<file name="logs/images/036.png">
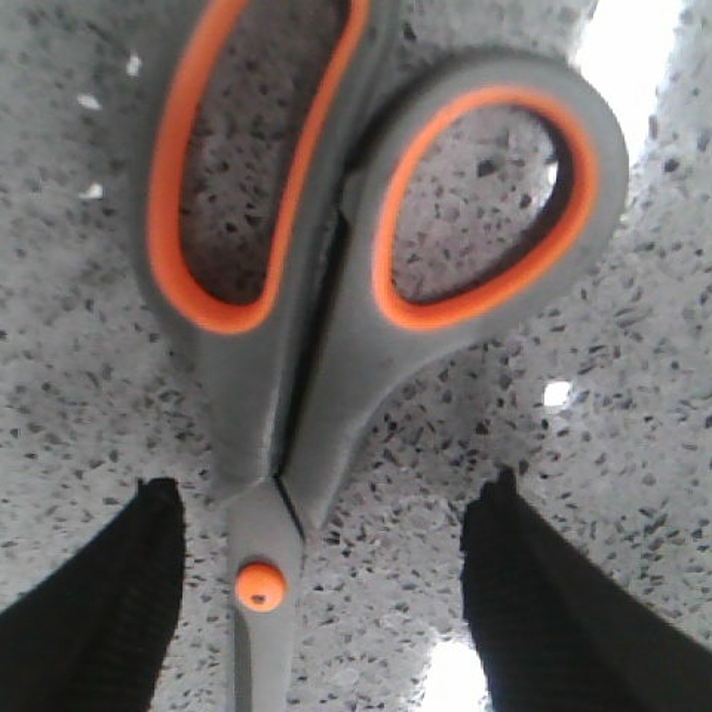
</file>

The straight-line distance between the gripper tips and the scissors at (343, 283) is 42 mm.
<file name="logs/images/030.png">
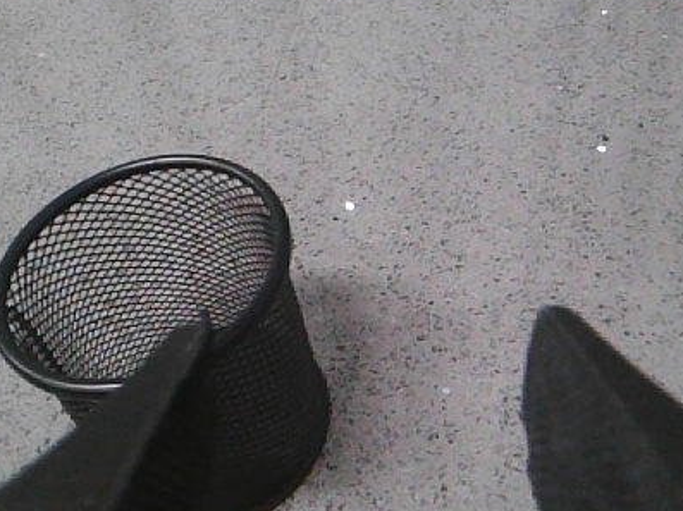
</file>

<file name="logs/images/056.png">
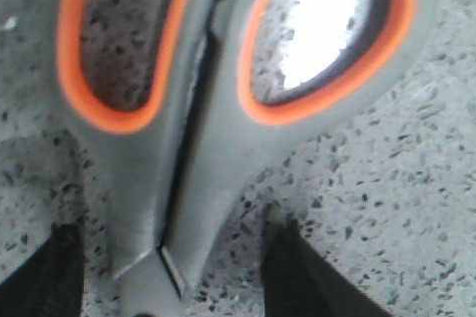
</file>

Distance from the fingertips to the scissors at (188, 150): 26 mm.
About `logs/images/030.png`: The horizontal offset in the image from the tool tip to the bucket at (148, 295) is 81 mm left.
